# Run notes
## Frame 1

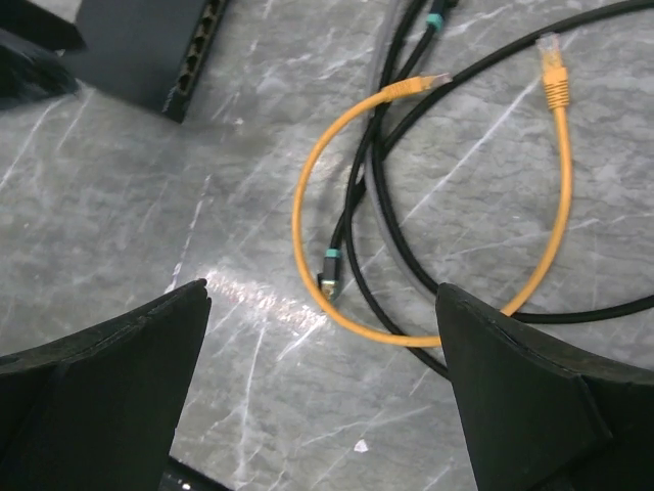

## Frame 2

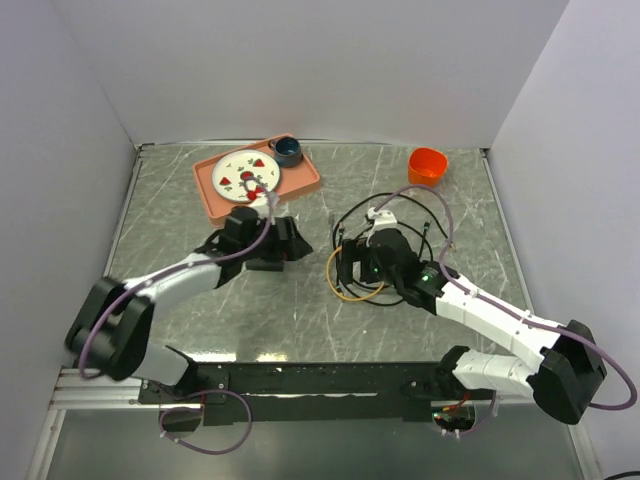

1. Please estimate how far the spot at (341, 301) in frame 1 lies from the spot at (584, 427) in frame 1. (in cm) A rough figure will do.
The Euclidean distance from the spot at (341, 301) in frame 1 to the spot at (584, 427) in frame 1 measures 22 cm.
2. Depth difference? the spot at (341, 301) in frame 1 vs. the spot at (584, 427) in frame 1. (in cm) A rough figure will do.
The depth of the spot at (341, 301) in frame 1 exceeds that of the spot at (584, 427) in frame 1 by 21 cm.
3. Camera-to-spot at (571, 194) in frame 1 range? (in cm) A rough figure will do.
The depth at the spot at (571, 194) in frame 1 is 24 cm.
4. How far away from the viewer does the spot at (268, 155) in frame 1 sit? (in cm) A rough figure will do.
Seen from the camera, the spot at (268, 155) in frame 1 lies at a depth of 29 cm.
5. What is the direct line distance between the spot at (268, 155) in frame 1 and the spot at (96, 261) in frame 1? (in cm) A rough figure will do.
The estimated distance from the spot at (96, 261) in frame 1 to the spot at (268, 155) in frame 1 is 17 cm.
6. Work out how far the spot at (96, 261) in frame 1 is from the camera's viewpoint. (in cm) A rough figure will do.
The range from the camera to the spot at (96, 261) in frame 1 is 32 cm.
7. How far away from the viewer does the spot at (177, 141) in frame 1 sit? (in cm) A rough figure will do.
The distance from the camera to the spot at (177, 141) in frame 1 comes out to 30 cm.
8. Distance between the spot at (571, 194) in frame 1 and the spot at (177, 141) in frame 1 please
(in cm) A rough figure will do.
In the real scene, the spot at (571, 194) in frame 1 and the spot at (177, 141) in frame 1 are separated by 28 cm, point to point.
